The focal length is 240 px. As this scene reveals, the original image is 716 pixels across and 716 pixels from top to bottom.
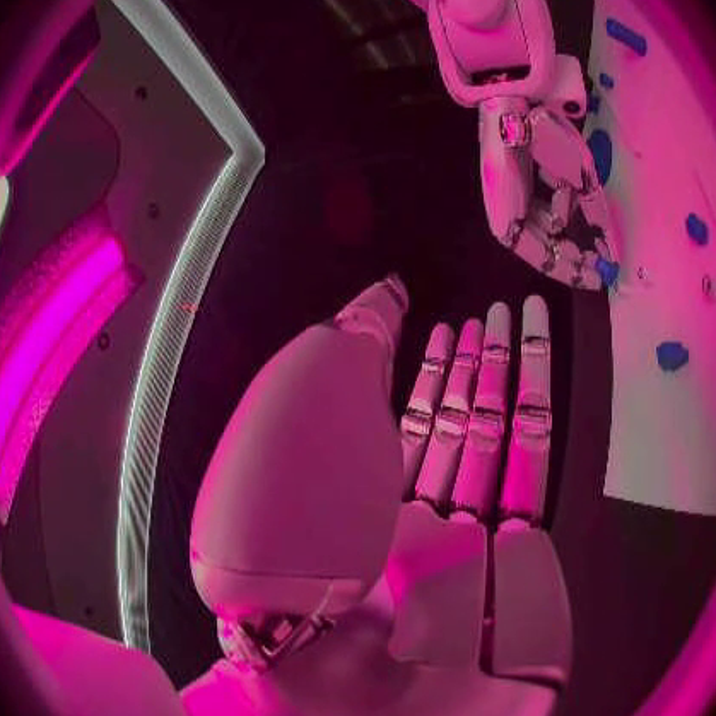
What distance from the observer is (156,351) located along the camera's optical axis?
3.149 ft

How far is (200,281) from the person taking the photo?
3.663ft

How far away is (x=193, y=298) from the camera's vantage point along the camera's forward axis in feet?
3.585

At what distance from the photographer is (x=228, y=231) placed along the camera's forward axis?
1.204m

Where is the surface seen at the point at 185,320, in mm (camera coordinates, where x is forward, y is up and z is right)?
(1065, 169, -946)

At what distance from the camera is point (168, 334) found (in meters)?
1.004

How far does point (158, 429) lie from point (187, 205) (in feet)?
3.381

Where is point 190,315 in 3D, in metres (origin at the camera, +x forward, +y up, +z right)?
(1.086, 0.193, -0.926)

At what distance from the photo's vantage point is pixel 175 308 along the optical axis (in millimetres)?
1026

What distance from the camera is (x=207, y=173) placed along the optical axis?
1.110 metres

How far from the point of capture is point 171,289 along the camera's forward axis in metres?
1.010

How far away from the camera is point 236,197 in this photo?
121.7 centimetres

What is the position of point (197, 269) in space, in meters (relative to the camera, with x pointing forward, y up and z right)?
(1.094, 0.404, -0.904)
